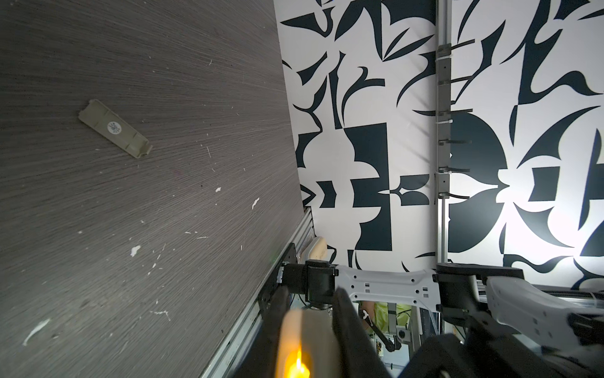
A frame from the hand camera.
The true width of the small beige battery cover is 0.9 inches.
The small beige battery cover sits 7.6 inches from the camera.
